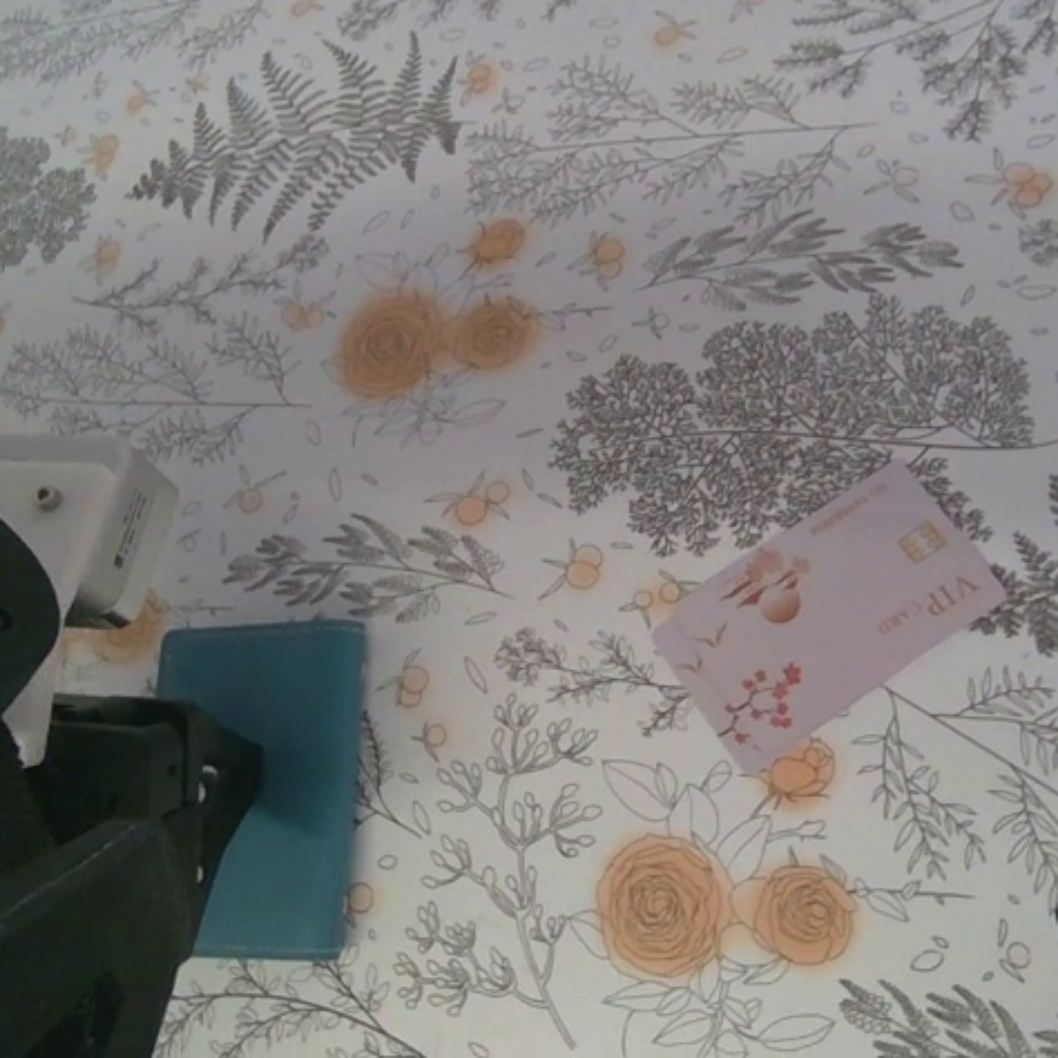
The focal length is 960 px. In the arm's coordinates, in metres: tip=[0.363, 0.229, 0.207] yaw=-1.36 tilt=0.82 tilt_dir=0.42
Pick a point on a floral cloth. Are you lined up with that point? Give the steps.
Floral cloth: at (518, 275)
Going straight down, the gripper lands at: (795, 882)
Error right in the picture: about -0.088 m
Error up in the picture: about 0.212 m
Picture right, in the arm's axes = (cos(yaw), sin(yaw)) = (cos(-1.36), sin(-1.36)) = (0.209, -0.978)
Picture up, in the arm's axes = (-sin(yaw), cos(yaw)) = (0.978, 0.209)
Move = error right * picture right + error up * picture up = -0.088 * (0.209, -0.978) + 0.212 * (0.978, 0.209) = (0.189, 0.130) m
Target = tip + move = (0.363, 0.229) + (0.189, 0.130) = (0.552, 0.359) m
Length of the move = sqrt(0.189^2 + 0.130^2) = 0.229 m
Lined up (within 0.02 m)? 0.229 >= 0.02, so no
